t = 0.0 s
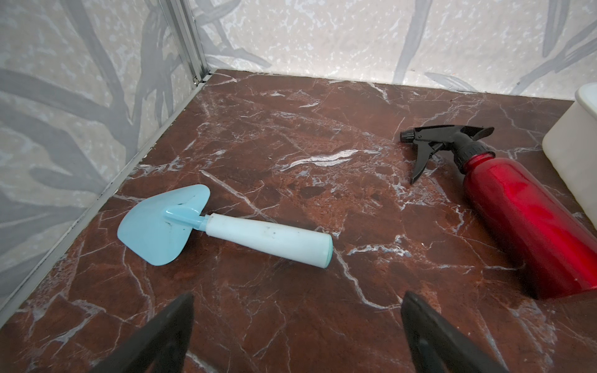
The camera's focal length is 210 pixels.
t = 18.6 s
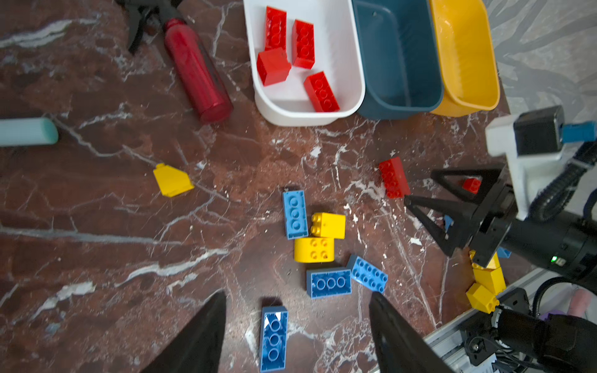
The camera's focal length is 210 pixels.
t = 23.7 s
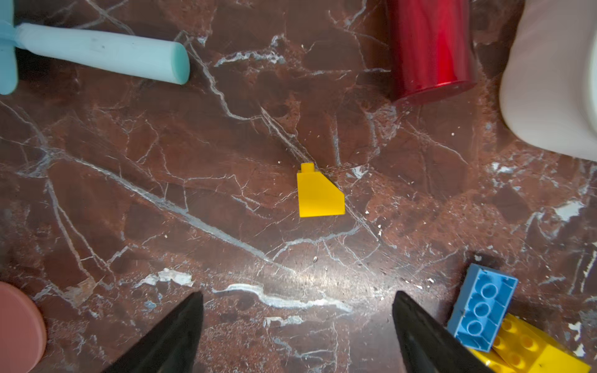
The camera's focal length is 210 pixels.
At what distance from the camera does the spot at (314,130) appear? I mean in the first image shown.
~286 millimeters
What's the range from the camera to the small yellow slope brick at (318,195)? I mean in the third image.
~143 millimeters
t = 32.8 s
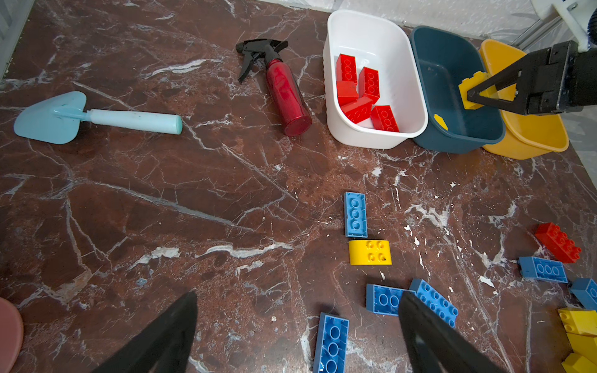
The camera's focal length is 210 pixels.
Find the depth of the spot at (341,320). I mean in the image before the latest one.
~189 millimeters
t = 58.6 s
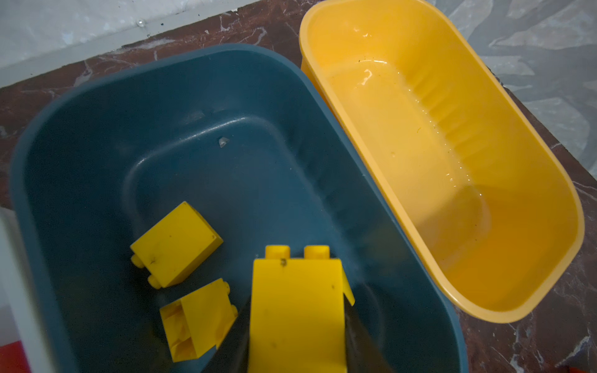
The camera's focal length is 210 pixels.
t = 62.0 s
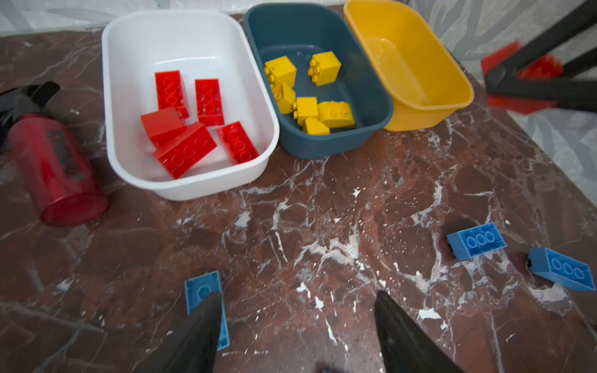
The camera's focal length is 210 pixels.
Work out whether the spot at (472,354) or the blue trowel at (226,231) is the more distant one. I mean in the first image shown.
The blue trowel at (226,231)
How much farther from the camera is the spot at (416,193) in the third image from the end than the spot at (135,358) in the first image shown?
307 millimeters
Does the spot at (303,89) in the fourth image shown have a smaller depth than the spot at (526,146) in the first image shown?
No
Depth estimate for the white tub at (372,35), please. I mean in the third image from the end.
~420 millimeters
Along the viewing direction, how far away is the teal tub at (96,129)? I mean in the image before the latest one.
~127 millimeters
